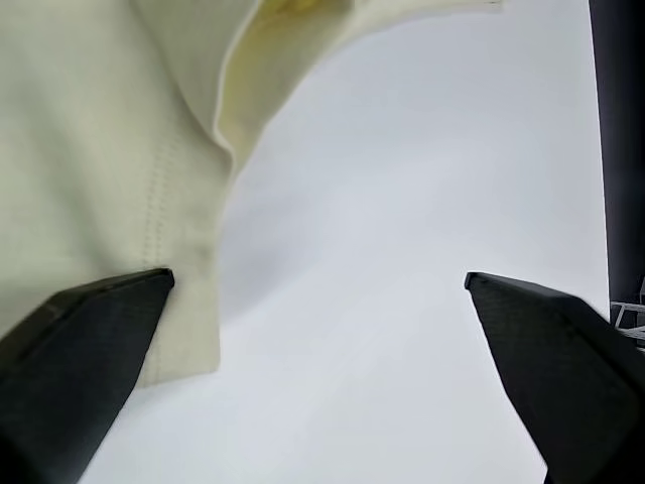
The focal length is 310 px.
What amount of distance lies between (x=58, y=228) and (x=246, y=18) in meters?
0.073

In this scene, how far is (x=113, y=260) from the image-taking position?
9.0 centimetres

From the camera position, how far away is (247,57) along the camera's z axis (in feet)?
0.277

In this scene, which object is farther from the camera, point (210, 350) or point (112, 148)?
point (210, 350)

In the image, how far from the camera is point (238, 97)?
0.090 metres

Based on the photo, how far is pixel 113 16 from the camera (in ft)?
0.280

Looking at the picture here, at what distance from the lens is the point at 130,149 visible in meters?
0.086

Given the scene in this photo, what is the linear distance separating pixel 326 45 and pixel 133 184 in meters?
0.089

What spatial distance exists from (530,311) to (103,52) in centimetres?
12.6

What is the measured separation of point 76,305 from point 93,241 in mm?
31

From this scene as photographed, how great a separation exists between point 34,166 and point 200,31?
0.055 m

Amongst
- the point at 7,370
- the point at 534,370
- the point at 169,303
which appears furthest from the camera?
the point at 169,303

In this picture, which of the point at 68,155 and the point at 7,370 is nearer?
the point at 7,370

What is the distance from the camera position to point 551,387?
0.065 metres

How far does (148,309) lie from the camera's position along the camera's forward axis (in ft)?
0.272

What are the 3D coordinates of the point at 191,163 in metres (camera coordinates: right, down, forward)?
(-0.039, -0.029, 0.093)

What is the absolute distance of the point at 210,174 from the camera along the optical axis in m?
0.095

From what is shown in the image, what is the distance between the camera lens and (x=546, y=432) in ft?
0.217

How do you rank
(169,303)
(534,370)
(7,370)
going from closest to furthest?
(7,370), (534,370), (169,303)

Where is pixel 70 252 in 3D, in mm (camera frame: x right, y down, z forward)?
(-69, -2, 84)

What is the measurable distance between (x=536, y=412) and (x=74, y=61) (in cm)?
14.7

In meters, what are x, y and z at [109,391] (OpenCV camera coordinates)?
(-0.049, 0.031, 0.071)

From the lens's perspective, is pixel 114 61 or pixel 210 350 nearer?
pixel 114 61
